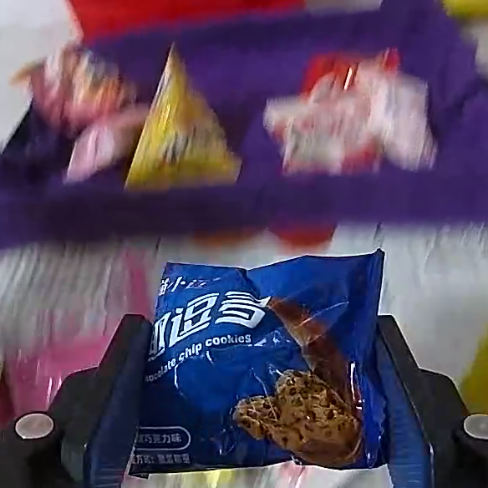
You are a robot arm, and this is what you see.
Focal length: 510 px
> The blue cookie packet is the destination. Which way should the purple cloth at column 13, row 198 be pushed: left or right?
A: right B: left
A
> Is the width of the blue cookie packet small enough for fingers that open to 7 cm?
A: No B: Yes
B
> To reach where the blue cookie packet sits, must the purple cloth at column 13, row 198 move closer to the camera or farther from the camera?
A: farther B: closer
B
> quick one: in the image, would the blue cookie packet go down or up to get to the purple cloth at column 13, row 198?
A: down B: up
B
